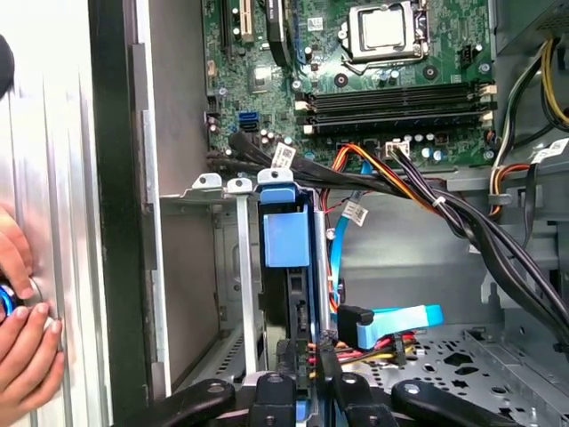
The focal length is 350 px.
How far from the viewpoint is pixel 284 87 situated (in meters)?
0.308

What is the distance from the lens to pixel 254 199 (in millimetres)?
179

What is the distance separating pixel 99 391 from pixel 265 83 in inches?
13.61

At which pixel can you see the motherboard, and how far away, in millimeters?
(356, 80), 301 millimeters

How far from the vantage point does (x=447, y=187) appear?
0.986 feet

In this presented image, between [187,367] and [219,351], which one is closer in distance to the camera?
[187,367]

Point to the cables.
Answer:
(390, 321)

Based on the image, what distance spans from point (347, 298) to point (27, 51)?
15.89 inches

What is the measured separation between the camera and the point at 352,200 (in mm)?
266

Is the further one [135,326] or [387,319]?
[135,326]

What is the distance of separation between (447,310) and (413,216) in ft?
0.294

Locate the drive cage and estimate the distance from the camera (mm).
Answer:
(206,187), 173 mm

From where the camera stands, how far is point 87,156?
1.148 ft

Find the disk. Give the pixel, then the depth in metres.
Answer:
(298, 286), 0.175 metres

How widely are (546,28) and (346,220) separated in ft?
0.666

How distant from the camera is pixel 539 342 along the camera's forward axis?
0.252 meters

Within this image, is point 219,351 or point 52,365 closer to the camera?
point 219,351

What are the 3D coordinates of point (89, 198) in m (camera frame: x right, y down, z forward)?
(-0.196, -0.019, 0.351)

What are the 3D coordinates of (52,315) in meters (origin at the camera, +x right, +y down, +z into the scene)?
(-0.239, 0.101, 0.358)

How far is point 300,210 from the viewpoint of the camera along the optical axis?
0.573 ft

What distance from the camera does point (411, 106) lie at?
0.959ft
